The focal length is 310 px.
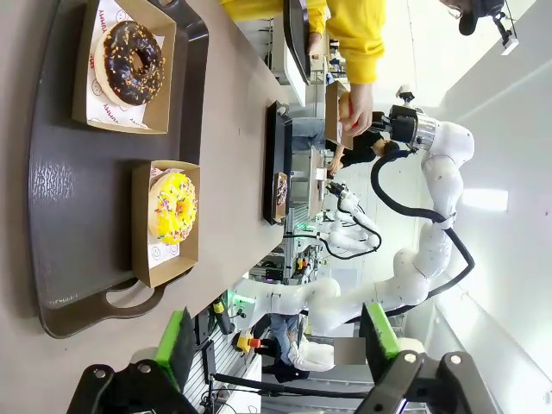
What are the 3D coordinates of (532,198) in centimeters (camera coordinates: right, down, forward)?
(216.6, -10.5, 198.9)

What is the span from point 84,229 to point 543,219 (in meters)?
2.788

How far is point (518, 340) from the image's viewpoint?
1916mm

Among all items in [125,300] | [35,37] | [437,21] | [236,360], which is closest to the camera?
[35,37]

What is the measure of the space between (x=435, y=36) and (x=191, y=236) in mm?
5205

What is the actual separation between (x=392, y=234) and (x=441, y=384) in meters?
4.867

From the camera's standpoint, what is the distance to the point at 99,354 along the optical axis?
0.281 metres

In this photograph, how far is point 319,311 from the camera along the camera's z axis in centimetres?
103.8

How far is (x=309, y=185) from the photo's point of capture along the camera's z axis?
2730mm

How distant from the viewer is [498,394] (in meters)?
1.979

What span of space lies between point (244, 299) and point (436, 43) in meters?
4.897

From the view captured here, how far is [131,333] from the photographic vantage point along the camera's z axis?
0.342 metres

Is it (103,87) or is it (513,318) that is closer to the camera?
(103,87)

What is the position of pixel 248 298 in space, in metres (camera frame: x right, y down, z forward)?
(-0.097, 0.321, 1.111)

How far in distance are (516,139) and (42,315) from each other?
3244mm

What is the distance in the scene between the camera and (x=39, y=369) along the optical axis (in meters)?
0.197

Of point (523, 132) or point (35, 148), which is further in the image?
point (523, 132)

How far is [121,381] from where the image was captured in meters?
0.087

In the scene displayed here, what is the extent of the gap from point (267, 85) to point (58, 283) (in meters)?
0.831

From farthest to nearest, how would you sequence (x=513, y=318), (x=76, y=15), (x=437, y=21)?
(x=437, y=21) > (x=513, y=318) > (x=76, y=15)

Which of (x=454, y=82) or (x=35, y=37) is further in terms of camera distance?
(x=454, y=82)

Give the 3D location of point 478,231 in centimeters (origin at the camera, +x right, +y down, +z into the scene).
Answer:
(227.4, 22.8, 298.5)

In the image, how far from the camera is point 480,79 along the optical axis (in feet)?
9.179
